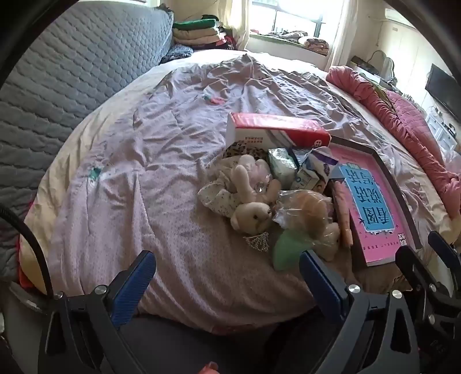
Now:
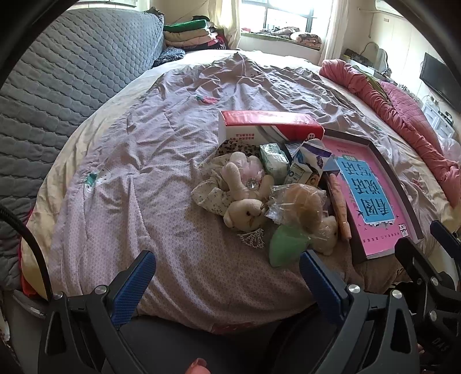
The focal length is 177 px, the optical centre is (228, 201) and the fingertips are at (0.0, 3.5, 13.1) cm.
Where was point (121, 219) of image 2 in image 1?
[125, 215]
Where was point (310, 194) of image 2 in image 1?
[317, 201]
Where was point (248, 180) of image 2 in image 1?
[256, 184]
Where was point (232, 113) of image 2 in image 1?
[241, 115]
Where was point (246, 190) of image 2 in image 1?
[254, 194]
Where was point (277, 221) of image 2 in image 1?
[283, 226]
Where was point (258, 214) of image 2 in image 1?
[265, 218]
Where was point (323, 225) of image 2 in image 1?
[327, 231]
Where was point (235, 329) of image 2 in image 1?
[235, 330]
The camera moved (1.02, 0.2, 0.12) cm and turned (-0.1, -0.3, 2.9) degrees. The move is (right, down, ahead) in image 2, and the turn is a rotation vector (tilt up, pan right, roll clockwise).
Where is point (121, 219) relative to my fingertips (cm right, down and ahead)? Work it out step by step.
Match in image 1: (125, 215)
Lens distortion: too large to triangulate
Estimated depth ≈ 22.7 cm
Right of the camera ≈ -15.9 cm
Down from the camera ≈ 2.6 cm
Offset = (right, down, depth) - fingertips = (-15.9, 2.6, 22.7) - (0.0, 3.5, 13.1) = (-15.9, -0.9, 9.6) cm
Would closing now pinch that exact spot? no
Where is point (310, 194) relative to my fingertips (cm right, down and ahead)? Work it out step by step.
Match in image 1: (317, 201)
Lens distortion: small
With the camera's turn undone = (317, 201) rotated by (0.1, 0.3, -2.9) degrees = (318, 196)
Disparity in x = 318 - 310 = 8 px, too small to triangulate
Estimated depth ≈ 16.9 cm
Right of the camera ≈ 8.4 cm
Down from the camera ≈ -0.7 cm
Offset = (right, down, depth) - fingertips = (8.4, -0.7, 16.9) - (0.0, 3.5, 13.1) = (8.4, -4.2, 3.8) cm
Would closing now pinch that exact spot? no
